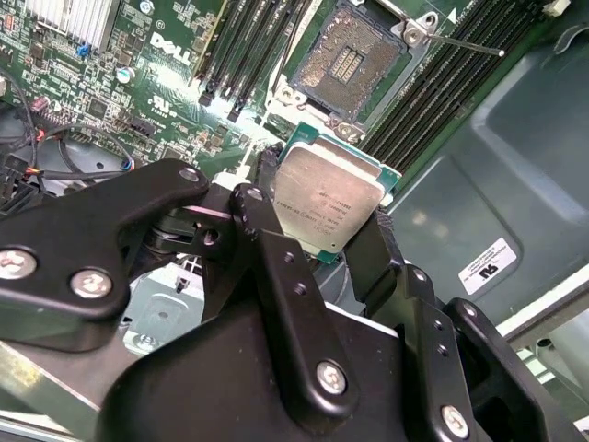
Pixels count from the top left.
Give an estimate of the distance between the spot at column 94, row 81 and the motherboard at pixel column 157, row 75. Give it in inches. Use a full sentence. The 3D distance between the spot at column 94, row 81 and the motherboard at pixel column 157, row 75 comes to 1.7in.
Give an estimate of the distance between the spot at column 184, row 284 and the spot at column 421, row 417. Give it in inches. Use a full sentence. The 3D distance between the spot at column 184, row 284 and the spot at column 421, row 417 comes to 7.6in.
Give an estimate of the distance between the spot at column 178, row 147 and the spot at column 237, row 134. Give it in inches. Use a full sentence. The 3D distance between the spot at column 178, row 147 and the spot at column 237, row 134 comes to 1.8in.
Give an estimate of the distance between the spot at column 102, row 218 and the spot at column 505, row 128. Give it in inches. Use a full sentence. The 3D distance between the spot at column 102, row 218 and the spot at column 505, row 128 comes to 9.0in.
